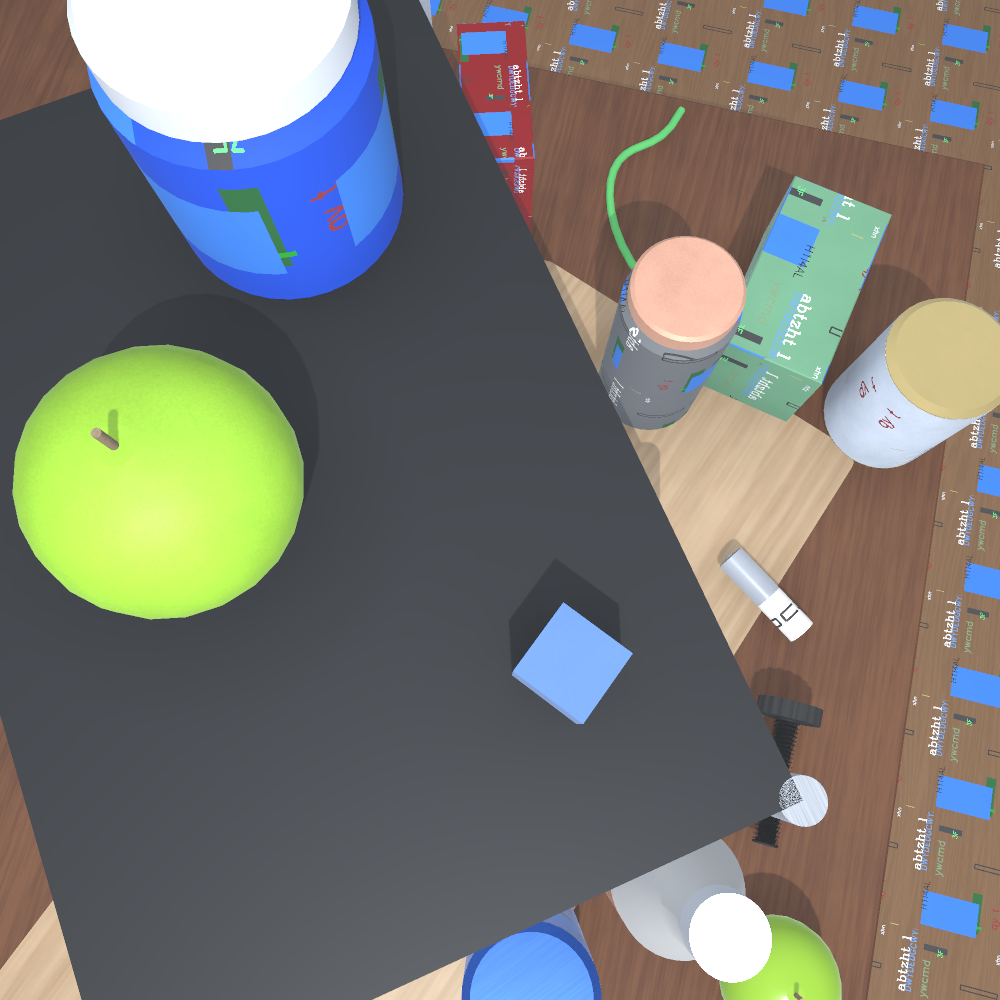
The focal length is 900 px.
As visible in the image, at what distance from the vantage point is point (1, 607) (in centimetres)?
28.4

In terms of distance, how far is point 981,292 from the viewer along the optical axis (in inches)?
60.65

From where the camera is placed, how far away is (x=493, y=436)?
0.974 feet

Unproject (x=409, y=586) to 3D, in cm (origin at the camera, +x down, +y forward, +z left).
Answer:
(2.7, 28.5, 2.9)

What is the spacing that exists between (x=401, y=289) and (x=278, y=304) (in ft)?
0.138

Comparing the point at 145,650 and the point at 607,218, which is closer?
the point at 145,650

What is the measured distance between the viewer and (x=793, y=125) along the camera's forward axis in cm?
67.3

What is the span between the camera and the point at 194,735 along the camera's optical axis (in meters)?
0.274

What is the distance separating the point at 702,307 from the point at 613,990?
15.67 inches

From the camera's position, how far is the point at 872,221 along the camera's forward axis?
572 mm

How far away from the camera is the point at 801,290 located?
561 millimetres

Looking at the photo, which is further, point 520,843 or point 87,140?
point 87,140

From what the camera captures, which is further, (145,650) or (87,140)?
(87,140)

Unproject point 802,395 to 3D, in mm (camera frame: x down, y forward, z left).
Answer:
(-66, 572, -191)

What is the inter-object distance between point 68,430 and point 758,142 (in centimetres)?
59.0

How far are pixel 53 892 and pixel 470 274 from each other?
0.231 meters

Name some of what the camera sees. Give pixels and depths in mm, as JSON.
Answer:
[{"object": "can", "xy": [535, 965], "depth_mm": 425}]

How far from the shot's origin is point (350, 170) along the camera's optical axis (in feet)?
0.835
